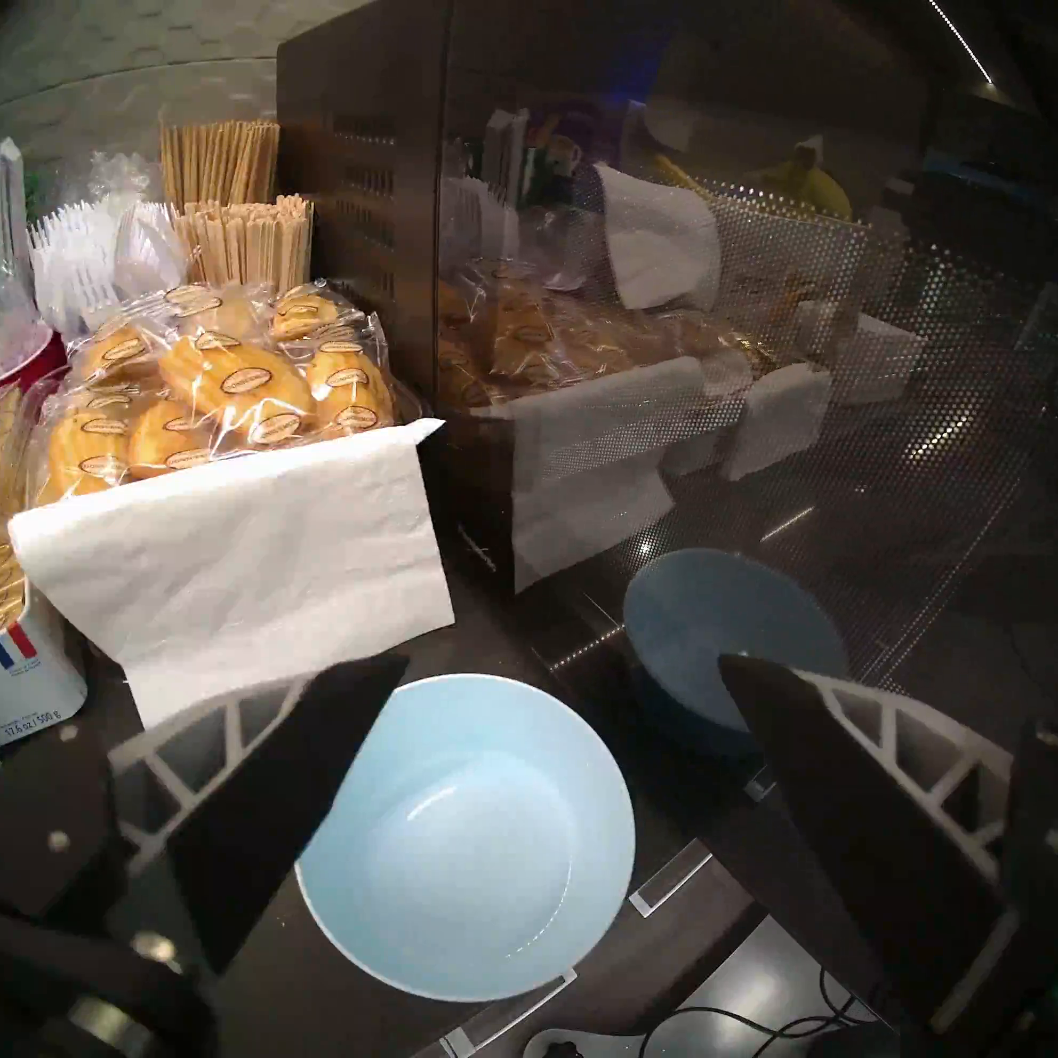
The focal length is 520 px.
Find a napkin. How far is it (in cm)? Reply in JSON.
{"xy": [241, 545], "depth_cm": 20.9}
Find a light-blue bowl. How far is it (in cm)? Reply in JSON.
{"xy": [475, 834], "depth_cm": 20.9}
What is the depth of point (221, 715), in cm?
7.5
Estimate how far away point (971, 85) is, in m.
0.082
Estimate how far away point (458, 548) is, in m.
0.333
